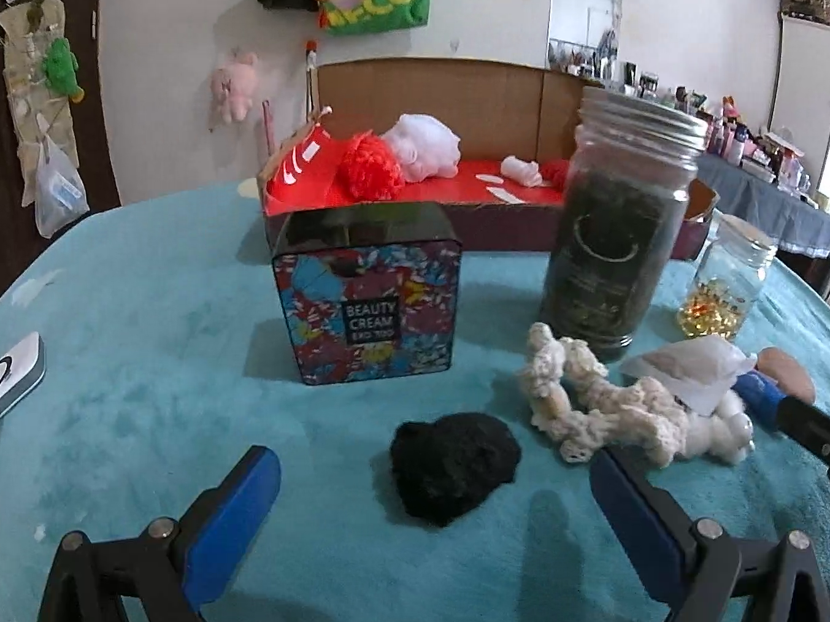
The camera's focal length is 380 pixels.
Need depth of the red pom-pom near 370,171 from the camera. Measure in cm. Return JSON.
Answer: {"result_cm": 30.4}
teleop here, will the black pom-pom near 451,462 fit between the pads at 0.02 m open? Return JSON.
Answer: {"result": false}
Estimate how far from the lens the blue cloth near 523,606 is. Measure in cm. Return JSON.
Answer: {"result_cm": 9.3}
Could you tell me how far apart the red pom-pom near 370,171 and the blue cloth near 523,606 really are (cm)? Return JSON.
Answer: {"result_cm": 32.4}
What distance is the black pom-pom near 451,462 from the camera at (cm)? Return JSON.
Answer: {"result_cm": 10.4}
